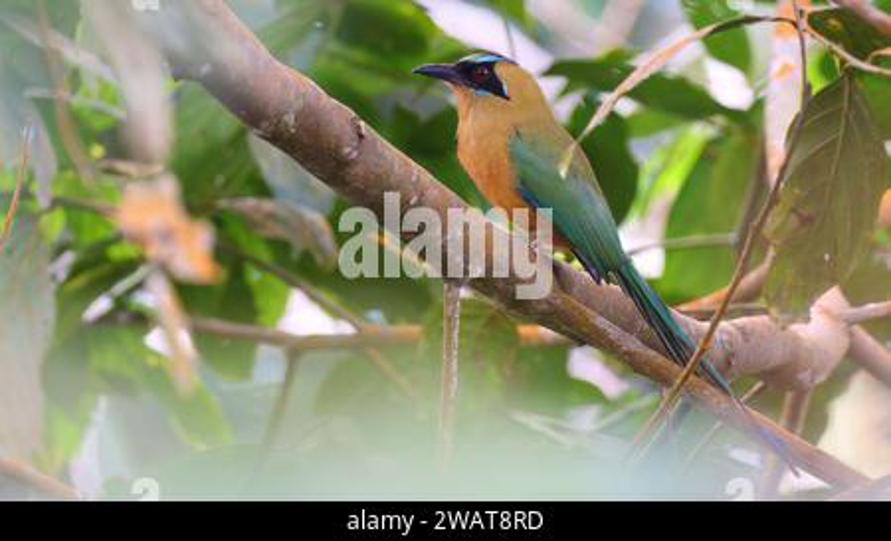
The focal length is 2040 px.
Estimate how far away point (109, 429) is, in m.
2.09
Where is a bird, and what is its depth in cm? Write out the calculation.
Location: (553, 183)
Endpoints: (454, 64), (787, 460)
Size in pixels = √((787 − 454)² + (460 − 64)²) = 517 px
Physical size ≈ 41.2 cm
Distance from the camera = focal length × physical size ÷ size in pixels = 2040 × 41.2 ÷ 517 = 162.6 cm
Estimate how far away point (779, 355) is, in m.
1.51
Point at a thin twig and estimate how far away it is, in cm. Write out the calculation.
Location: (448, 369)
Endpoints: (444, 470), (452, 284)
Size in pixels = √((452 − 444)² + (470 − 284)²) = 186 px
Physical size ≈ 11.5 cm
Distance from the camera = focal length × physical size ÷ size in pixels = 2040 × 11.5 ÷ 186 = 126.1 cm
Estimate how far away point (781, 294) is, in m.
1.40
